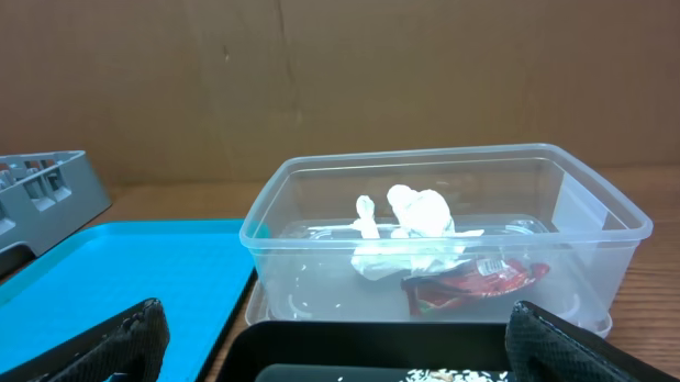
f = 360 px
<question>How far from the camera would you say the surface at x=437, y=350 is?
1. 19cm
2. 28cm</question>
<answer>2</answer>
<question>Which is the far one, the surface at x=385, y=168 or the surface at x=659, y=126?
1. the surface at x=385, y=168
2. the surface at x=659, y=126</question>
<answer>2</answer>
<question>Need depth of the surface at x=312, y=22 from the camera.
1. 158cm
2. 53cm
3. 92cm</question>
<answer>2</answer>
<question>Checking: how far is the surface at x=508, y=315 from my camera right now?
1. 55cm
2. 30cm</question>
<answer>2</answer>
<question>Compute the depth of the surface at x=326, y=122 in camera coordinates.
1. 19cm
2. 11cm
3. 34cm
4. 60cm</question>
<answer>4</answer>
<question>The surface at x=283, y=212 is less than 66cm from camera, true?
1. Yes
2. No</question>
<answer>1</answer>
<question>how far is it the surface at x=385, y=168 to the surface at x=437, y=350
1. 22cm
2. 42cm
3. 12cm</question>
<answer>1</answer>
<question>How far from the surface at x=508, y=315 is the surface at x=659, y=126?
1. 206cm
2. 47cm
3. 22cm
4. 98cm</question>
<answer>2</answer>
